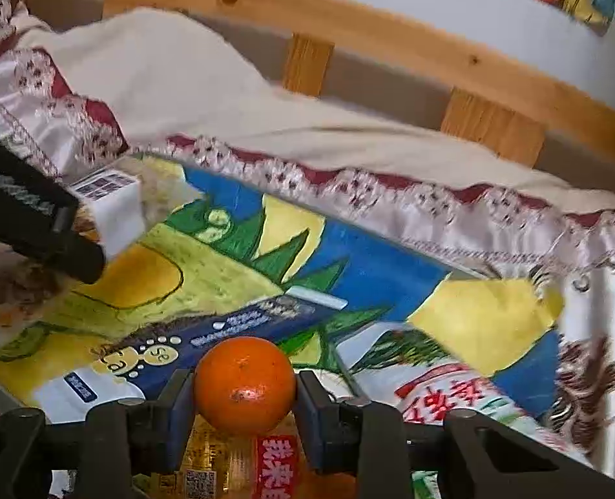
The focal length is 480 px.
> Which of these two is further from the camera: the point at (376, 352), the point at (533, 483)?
The point at (376, 352) is further.
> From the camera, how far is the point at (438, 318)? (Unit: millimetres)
Around 321 millimetres.
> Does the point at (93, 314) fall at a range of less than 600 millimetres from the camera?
yes
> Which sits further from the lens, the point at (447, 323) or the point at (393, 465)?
The point at (447, 323), I'd say.
